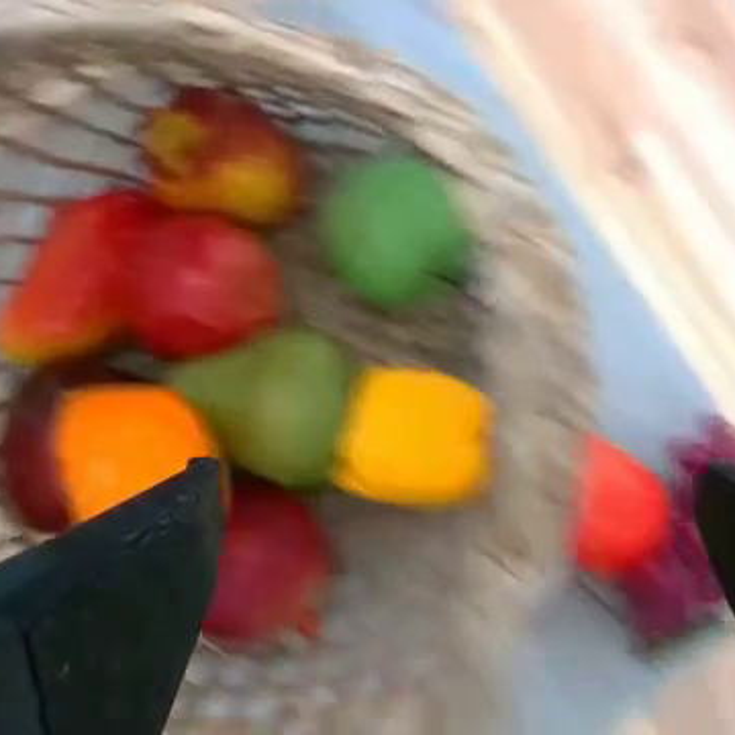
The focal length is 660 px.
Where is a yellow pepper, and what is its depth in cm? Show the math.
Location: (413, 433)
Opposite edges: (406, 504), (426, 371)
Size in the image = √((426 - 406)² + (504 - 371)²) = 134 px
Physical size ≈ 6.6 cm
Distance from the camera = focal length · physical size / size in the image = 660 · 6.6 / 134 = 32.5 cm
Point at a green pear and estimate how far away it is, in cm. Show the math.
Location: (272, 399)
Opposite edges: (170, 374), (341, 420)
Size in the image = √((341 - 170)² + (420 - 374)²) = 177 px
Physical size ≈ 8.9 cm
Distance from the camera = focal length · physical size / size in the image = 660 · 8.9 / 177 = 33.2 cm
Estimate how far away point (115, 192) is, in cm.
34.9
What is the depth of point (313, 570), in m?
0.310
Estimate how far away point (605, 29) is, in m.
0.457
